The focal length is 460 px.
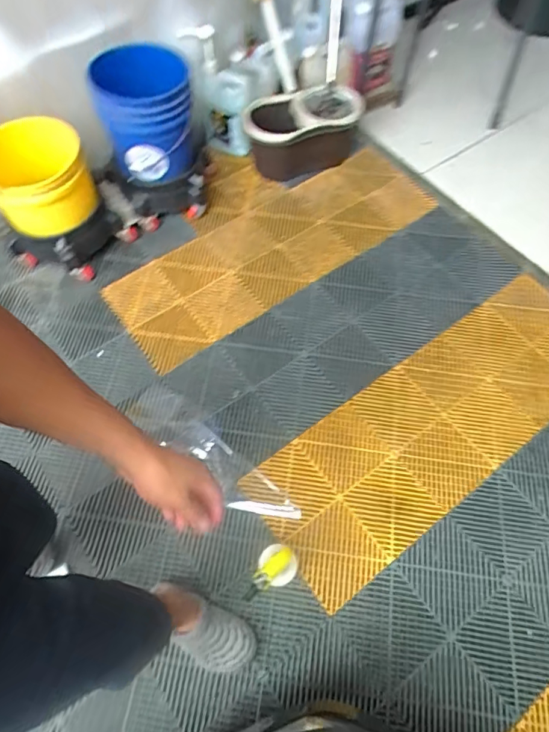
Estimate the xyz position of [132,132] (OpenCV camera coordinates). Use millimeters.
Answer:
(-451, -741, 1457)

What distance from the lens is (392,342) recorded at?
142.4 cm

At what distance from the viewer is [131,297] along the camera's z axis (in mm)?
1567

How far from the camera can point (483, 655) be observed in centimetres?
104.3

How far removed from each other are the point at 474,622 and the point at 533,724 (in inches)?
8.14

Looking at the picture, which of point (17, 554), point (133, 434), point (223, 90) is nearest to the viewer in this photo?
point (133, 434)

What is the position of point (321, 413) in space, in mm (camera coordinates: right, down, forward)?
(134, 137, 1319)

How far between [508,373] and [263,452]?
762mm

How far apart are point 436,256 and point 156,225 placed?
3.267 ft

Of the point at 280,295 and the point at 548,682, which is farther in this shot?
the point at 280,295

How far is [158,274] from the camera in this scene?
161.0 cm

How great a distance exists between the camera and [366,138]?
1.839 meters

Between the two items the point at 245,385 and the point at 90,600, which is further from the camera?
the point at 245,385

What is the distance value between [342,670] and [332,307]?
1001mm

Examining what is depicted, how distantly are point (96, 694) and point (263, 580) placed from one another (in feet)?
1.757

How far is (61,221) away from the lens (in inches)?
55.11

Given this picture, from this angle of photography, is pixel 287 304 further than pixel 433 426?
Yes

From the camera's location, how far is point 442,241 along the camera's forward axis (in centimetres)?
153.1

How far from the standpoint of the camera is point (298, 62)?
79.95 inches

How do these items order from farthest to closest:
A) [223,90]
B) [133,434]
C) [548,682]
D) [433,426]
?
1. [223,90]
2. [433,426]
3. [548,682]
4. [133,434]

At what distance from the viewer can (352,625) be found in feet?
3.501

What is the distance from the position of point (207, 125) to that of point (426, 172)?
0.903m

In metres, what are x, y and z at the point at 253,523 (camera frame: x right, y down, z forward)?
(-0.053, 0.403, 1.176)
